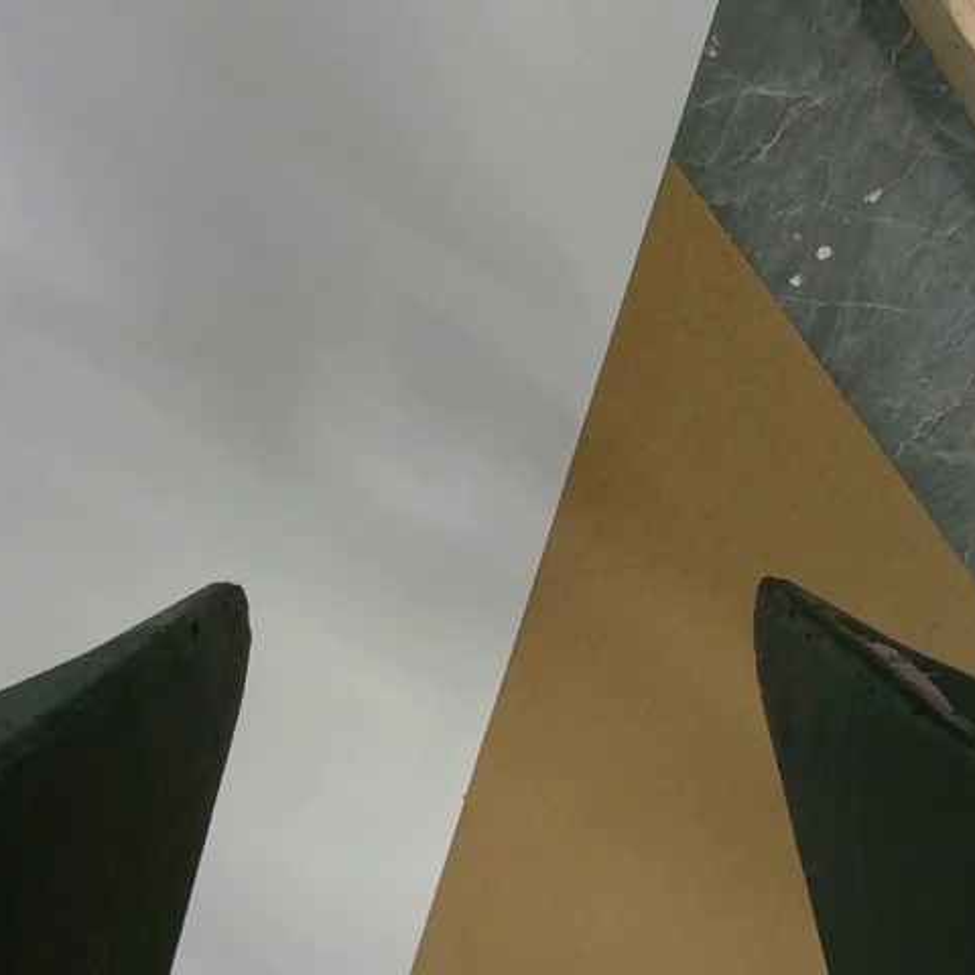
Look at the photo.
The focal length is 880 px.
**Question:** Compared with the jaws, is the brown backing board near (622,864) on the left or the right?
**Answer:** Right.

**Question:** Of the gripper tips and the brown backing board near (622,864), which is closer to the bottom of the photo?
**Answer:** The brown backing board near (622,864).

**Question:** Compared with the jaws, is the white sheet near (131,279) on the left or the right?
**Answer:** Left.

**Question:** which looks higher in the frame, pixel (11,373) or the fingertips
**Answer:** Pixel (11,373).

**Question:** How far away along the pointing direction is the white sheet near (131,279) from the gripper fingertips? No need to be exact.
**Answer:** 7 centimeters.

